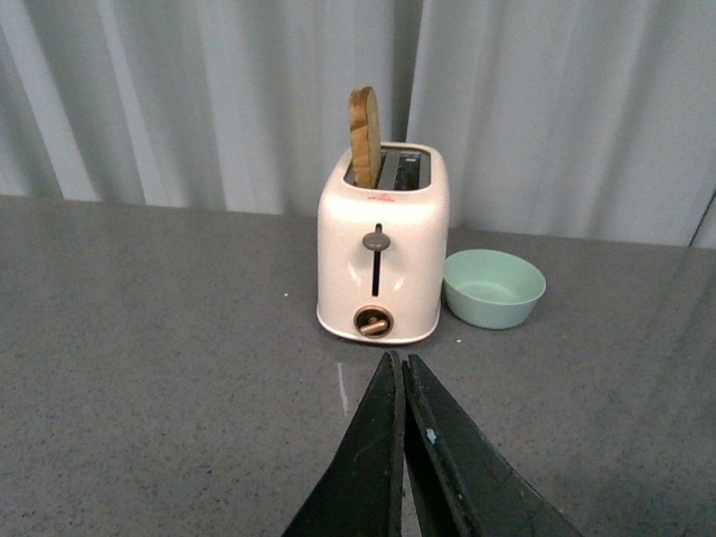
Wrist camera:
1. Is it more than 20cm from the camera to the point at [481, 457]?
nope
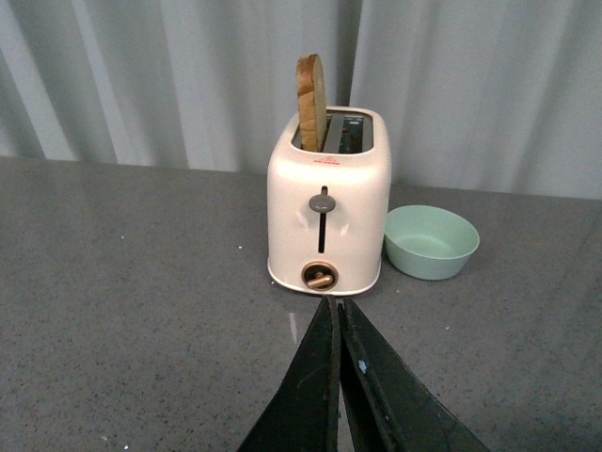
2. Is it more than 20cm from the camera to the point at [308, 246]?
yep
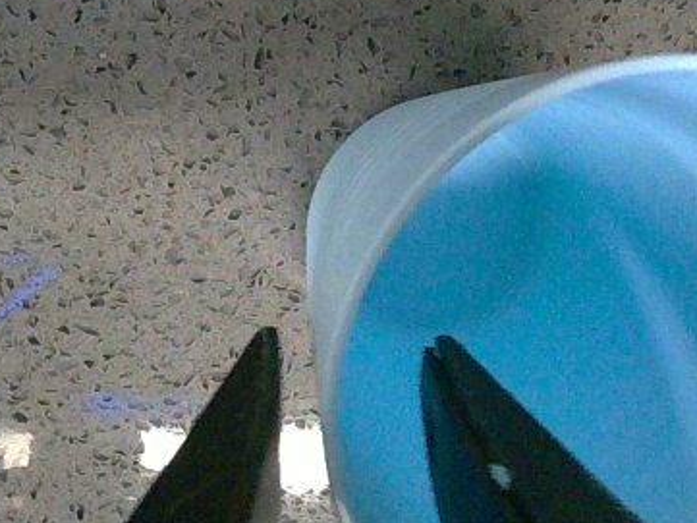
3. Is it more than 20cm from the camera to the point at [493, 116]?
nope
